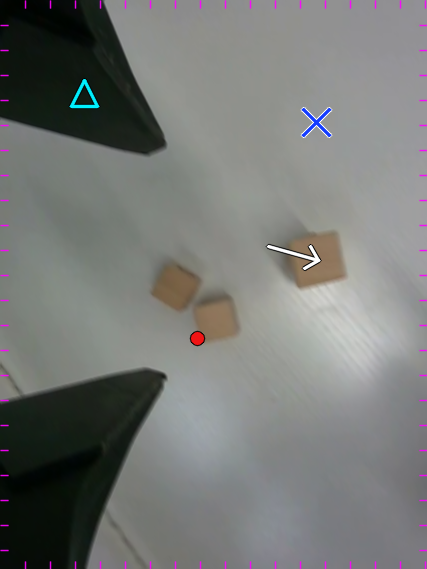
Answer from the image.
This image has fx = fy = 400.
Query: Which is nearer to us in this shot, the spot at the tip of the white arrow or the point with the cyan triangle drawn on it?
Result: the point with the cyan triangle drawn on it
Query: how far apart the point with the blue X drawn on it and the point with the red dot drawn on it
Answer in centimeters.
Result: 20 cm
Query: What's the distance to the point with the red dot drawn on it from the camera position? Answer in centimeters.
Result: 34 cm
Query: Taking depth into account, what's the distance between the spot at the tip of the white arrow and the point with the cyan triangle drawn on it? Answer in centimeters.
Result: 20 cm
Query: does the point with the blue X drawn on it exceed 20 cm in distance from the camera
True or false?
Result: true
